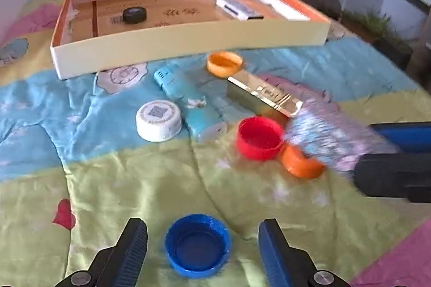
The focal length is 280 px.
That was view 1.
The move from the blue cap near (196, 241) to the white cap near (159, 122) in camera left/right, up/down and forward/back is 2.5 cm left, 6.3 cm up and 4.0 cm forward.
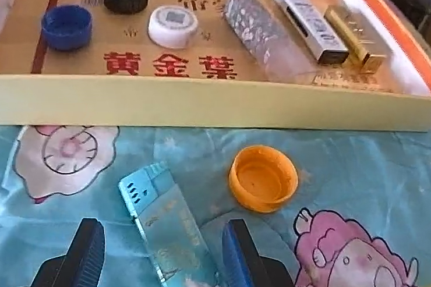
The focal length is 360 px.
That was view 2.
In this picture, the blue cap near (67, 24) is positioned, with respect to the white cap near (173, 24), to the left.
